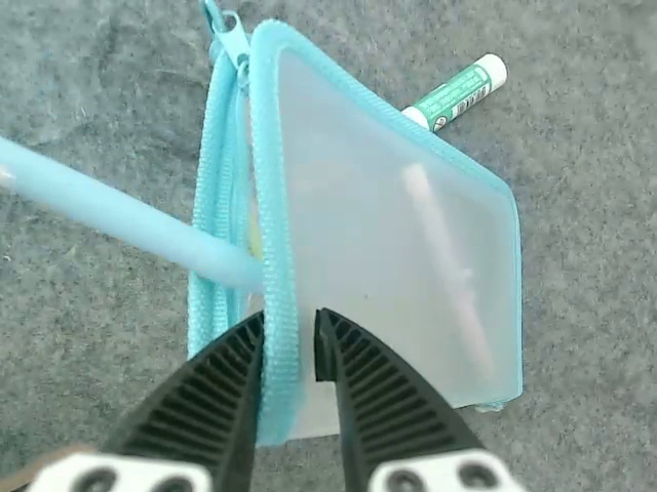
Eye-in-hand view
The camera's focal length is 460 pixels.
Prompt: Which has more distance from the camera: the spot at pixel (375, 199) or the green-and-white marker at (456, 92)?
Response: the green-and-white marker at (456, 92)

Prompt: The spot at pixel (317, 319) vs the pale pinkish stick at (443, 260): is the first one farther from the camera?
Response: nope

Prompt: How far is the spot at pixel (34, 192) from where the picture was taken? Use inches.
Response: 4.4in

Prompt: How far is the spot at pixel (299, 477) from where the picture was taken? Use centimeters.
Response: 24.4cm

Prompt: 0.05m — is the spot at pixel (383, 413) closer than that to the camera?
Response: nope

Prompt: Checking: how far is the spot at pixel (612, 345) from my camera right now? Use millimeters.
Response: 300mm

